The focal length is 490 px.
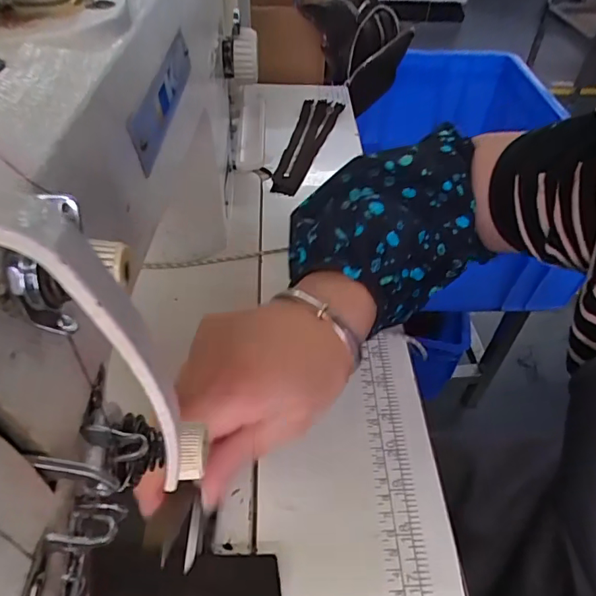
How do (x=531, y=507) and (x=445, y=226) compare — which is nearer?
(x=445, y=226)

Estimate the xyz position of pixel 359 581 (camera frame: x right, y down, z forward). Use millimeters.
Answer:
(33, 151, 262)

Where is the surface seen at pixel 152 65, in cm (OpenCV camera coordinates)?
(-6.3, -10.1, 21.6)

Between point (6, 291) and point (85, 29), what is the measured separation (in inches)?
4.67

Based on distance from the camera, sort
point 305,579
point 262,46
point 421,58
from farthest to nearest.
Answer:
1. point 421,58
2. point 262,46
3. point 305,579

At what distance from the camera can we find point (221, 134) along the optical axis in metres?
0.48

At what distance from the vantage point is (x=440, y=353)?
35.09 inches

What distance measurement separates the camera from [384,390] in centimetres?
34.3

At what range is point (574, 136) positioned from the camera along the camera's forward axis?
12.55 inches

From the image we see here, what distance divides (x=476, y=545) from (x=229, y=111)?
0.44 metres

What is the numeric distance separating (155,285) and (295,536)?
0.22 metres

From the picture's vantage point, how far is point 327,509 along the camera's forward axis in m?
0.29

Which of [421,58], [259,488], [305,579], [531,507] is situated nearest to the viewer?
[305,579]

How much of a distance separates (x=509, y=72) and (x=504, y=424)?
2.494 feet

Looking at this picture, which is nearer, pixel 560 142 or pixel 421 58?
pixel 560 142

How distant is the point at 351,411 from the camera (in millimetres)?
332

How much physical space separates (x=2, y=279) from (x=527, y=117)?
1.06 m

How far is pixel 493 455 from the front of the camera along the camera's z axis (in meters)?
0.50

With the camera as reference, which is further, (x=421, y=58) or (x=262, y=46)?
(x=421, y=58)

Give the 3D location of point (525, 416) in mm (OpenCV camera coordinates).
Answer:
(535, 279, 1157)

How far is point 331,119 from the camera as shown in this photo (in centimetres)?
59.3

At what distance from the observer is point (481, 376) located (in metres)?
1.10

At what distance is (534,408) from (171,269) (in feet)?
3.41
